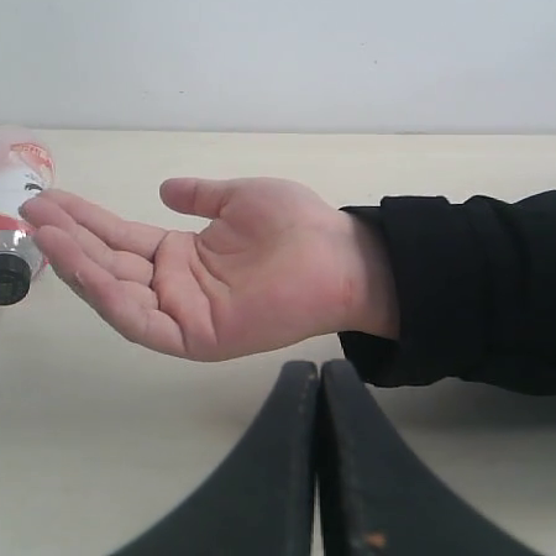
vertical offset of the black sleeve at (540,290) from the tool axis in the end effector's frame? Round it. Shift 4cm down.
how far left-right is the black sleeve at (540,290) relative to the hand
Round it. Estimate: 10cm to the right.
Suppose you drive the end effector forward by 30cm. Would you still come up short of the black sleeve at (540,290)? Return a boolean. false
